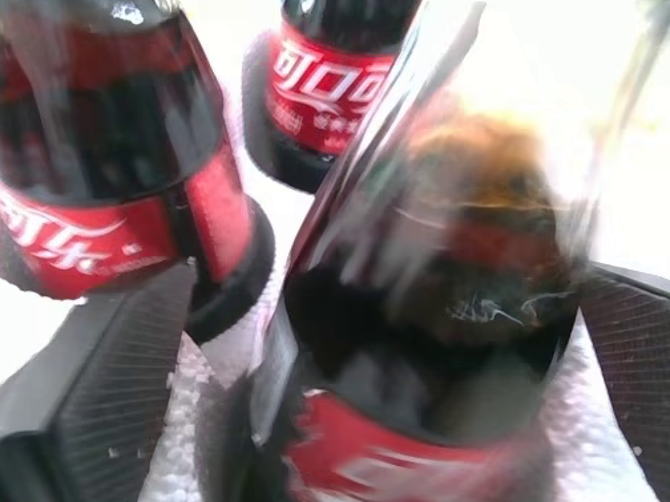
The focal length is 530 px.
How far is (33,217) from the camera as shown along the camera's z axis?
3.98 inches

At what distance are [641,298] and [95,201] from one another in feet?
0.311

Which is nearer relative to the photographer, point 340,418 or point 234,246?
point 340,418

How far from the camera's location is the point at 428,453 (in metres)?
0.075

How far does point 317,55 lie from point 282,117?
0.083 ft

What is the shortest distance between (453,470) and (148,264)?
2.68 inches

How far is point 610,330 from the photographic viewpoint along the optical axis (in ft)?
0.288

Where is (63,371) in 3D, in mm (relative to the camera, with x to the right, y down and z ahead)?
(-33, 14, 63)

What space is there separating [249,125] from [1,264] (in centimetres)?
9.1

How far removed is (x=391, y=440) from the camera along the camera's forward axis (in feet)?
0.244

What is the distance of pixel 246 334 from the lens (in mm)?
135

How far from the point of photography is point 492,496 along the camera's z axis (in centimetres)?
8.8

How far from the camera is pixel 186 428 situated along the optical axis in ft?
0.324

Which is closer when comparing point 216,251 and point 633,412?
point 633,412

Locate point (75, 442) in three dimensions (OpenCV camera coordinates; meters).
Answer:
(-0.030, 0.022, 0.061)

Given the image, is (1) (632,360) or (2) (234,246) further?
(2) (234,246)

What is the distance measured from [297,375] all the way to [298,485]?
0.067 feet

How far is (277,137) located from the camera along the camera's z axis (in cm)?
17.1

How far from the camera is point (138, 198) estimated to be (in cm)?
10.0

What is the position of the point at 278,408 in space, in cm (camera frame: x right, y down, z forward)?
(-0.9, 2.5, 8.5)
